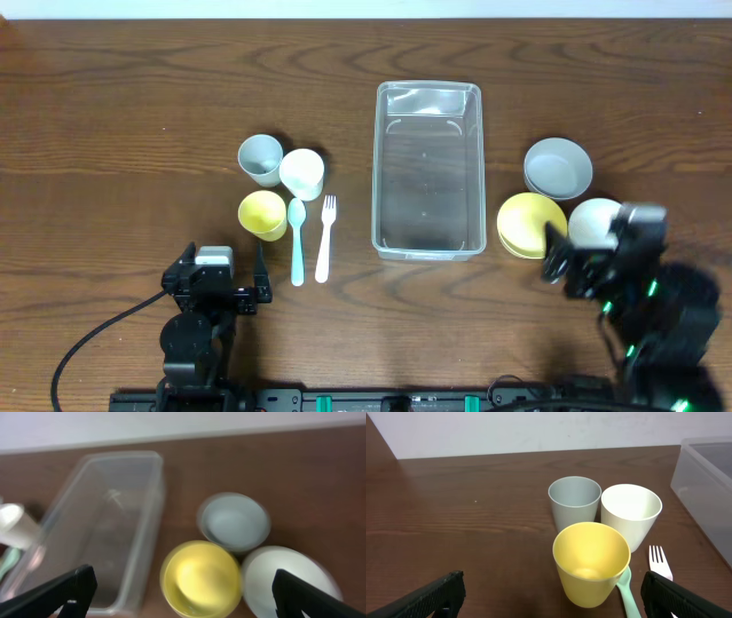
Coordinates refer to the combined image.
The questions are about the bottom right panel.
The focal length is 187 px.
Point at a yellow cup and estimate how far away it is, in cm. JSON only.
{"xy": [591, 562], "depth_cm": 24.9}
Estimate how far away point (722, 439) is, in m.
0.340
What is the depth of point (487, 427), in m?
0.542
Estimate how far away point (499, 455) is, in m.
0.584
